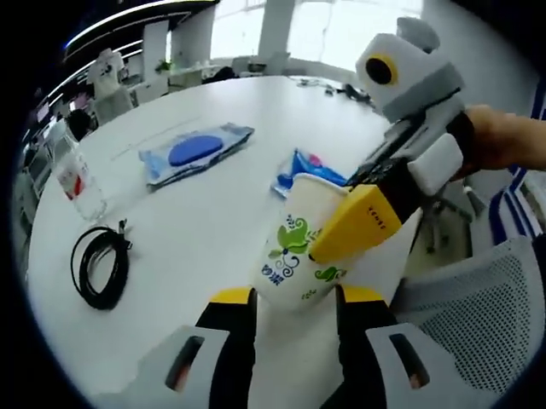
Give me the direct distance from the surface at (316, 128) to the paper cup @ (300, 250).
40.8 cm
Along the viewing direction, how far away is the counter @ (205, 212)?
20.8 cm
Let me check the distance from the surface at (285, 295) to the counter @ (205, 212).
15.7 cm
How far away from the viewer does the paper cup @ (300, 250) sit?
10.0 cm
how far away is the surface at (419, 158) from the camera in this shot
6.6 cm
